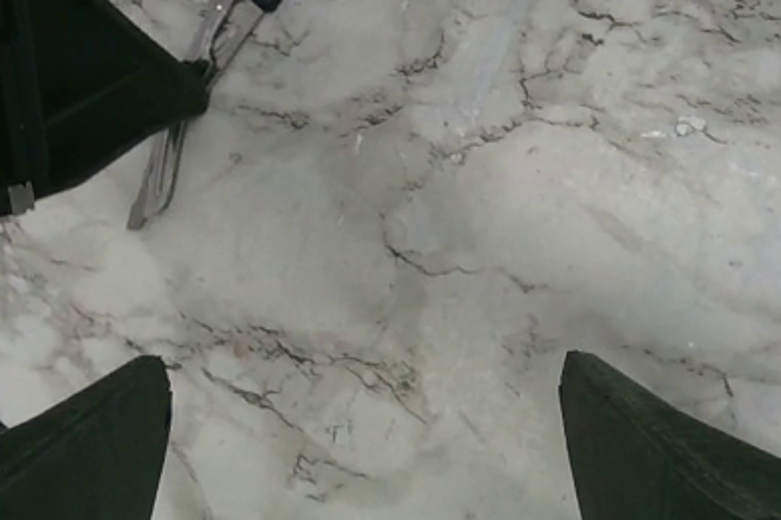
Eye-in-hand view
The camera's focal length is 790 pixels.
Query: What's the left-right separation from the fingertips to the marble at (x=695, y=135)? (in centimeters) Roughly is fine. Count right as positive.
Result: 9
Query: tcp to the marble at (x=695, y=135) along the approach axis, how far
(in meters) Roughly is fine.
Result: 0.08
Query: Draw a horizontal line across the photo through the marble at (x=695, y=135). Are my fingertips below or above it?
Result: below
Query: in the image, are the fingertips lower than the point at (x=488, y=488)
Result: no
